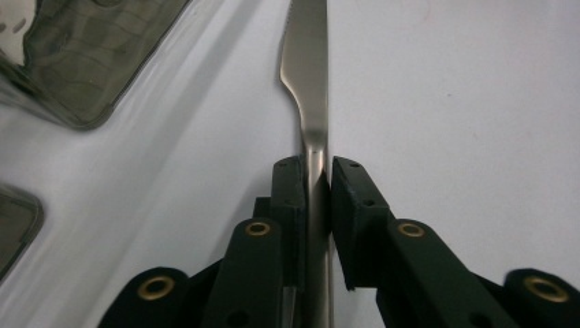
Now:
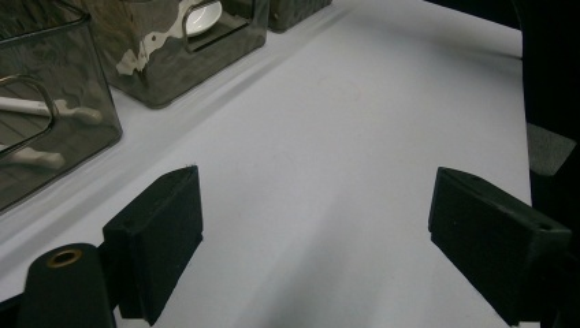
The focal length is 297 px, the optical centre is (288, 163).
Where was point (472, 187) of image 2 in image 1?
on the gripper
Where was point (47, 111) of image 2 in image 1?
out of view
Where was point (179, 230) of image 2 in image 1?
on the gripper
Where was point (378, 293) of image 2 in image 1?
out of view
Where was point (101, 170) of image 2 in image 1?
[32, 300]
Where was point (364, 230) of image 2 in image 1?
hidden
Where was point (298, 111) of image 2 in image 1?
[338, 63]
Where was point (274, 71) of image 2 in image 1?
out of view
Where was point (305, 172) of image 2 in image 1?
hidden
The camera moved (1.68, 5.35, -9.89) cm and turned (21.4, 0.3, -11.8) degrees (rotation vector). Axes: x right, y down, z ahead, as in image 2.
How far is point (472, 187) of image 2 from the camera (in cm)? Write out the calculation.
In image 1: it moves with the camera, so can't triangulate
Depth ≈ 7.8 cm
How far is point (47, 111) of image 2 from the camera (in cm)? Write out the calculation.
In image 1: out of view, so can't triangulate
Depth ≈ 14.3 cm
